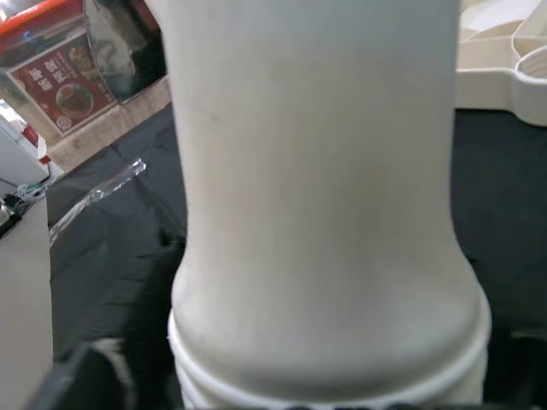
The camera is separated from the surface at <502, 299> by 7 centimeters.
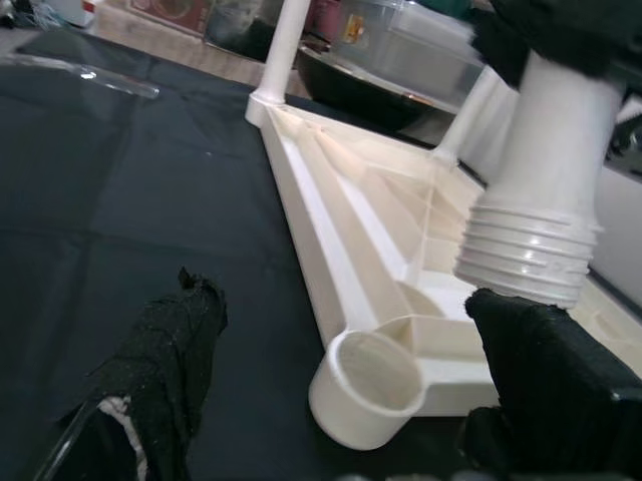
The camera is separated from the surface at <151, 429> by 6 centimeters.
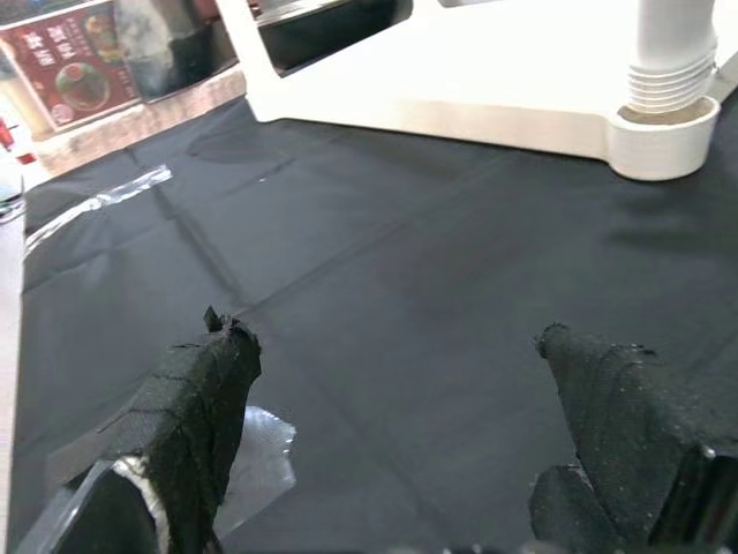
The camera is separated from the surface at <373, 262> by 30 centimeters.
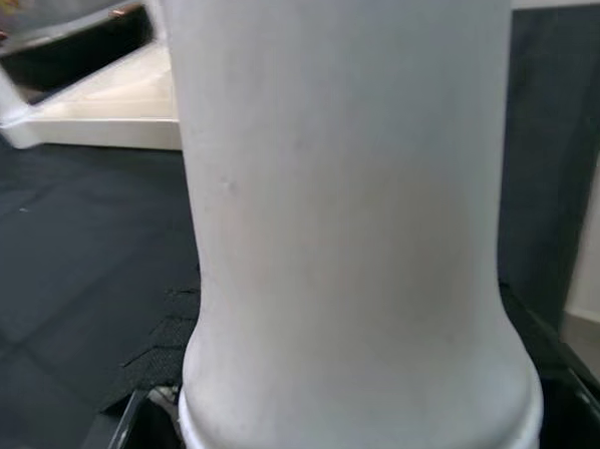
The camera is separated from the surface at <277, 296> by 6 centimeters.
